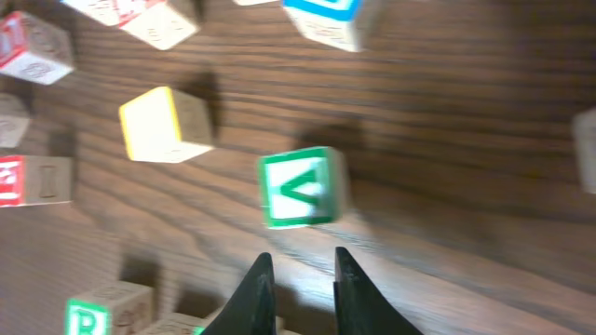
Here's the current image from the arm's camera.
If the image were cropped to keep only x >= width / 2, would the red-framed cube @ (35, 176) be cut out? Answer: yes
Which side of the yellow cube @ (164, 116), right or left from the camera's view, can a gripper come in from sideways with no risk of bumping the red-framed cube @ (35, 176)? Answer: right
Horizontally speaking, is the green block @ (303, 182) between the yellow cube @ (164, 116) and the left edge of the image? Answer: no
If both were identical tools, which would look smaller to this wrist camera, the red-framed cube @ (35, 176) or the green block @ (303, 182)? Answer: the red-framed cube
